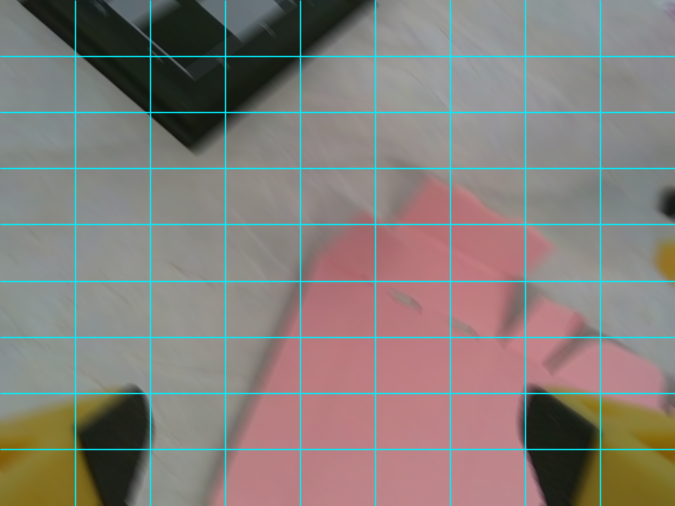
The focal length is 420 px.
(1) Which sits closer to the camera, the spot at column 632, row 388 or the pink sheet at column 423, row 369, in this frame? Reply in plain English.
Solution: The spot at column 632, row 388 and the pink sheet at column 423, row 369 differ in depth, and the closer of them is the pink sheet at column 423, row 369.
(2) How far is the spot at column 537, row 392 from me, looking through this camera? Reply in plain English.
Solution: The range from the camera to the spot at column 537, row 392 is 87 millimeters.
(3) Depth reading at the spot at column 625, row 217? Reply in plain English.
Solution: Seen from the camera, the spot at column 625, row 217 lies at a depth of 353 millimeters.
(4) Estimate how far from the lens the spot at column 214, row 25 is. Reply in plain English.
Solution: The spot at column 214, row 25 appears at a camera distance of 242 millimeters.
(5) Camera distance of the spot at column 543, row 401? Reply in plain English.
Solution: In camera coordinates, the spot at column 543, row 401 has a depth of 84 millimeters.
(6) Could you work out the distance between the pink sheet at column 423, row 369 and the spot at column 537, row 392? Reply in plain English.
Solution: The estimated distance from the spot at column 537, row 392 to the pink sheet at column 423, row 369 is 180 millimeters.
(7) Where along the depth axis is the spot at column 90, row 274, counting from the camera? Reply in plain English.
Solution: The estimated depth of the spot at column 90, row 274 from the camera is 223 millimeters.
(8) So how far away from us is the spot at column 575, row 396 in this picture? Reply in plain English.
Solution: The estimated depth of the spot at column 575, row 396 from the camera is 82 millimeters.
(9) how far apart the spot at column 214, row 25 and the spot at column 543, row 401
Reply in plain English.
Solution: Straight-line distance, the spot at column 214, row 25 to the spot at column 543, row 401: 254 millimeters.
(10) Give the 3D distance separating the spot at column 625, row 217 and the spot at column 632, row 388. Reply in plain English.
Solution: Measured in 3D, the distance from the spot at column 625, row 217 to the spot at column 632, row 388 is 144 millimeters.
